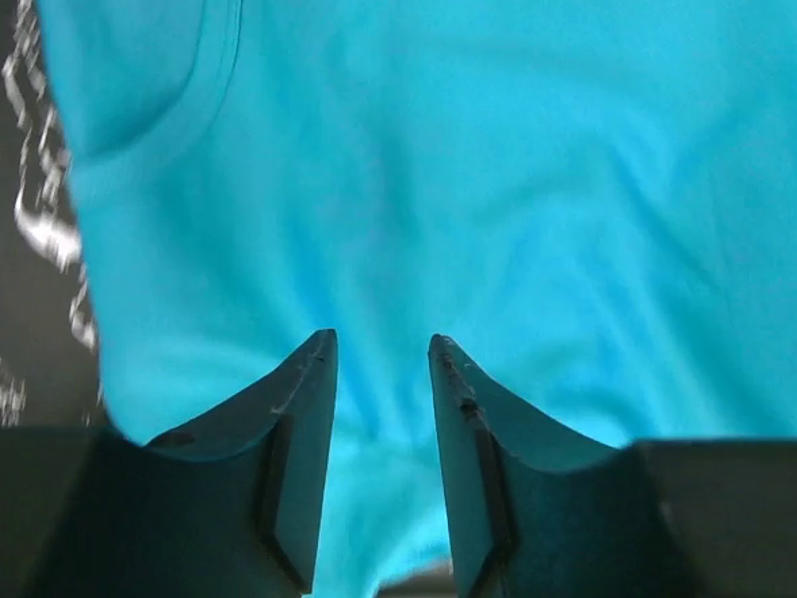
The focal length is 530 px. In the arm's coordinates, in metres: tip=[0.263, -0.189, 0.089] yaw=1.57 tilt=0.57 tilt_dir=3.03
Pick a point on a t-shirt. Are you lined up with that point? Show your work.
T-shirt: pixel (543, 157)
Where the gripper would land: (372, 271)
Gap right in the picture ~ 0.066 m
Gap up in the picture ~ 0.047 m
Picture right, in the arm's axes = (cos(yaw), sin(yaw)) = (cos(1.57), sin(1.57)) = (0.001, 1.000)
Picture up, in the arm's axes = (-sin(yaw), cos(yaw)) = (-1.000, 0.001)
Move = gap right * picture right + gap up * picture up = 0.066 * (0.001, 1.000) + 0.047 * (-1.000, 0.001) = (-0.047, 0.066) m
Goal = tip + move = (0.263, -0.189) + (-0.047, 0.066) = (0.216, -0.123) m
Length of the move = sqrt((-0.047)**2 + 0.066**2) = 0.081 m
Lined up (within 0.02 m)? 0.081 >= 0.02, so no
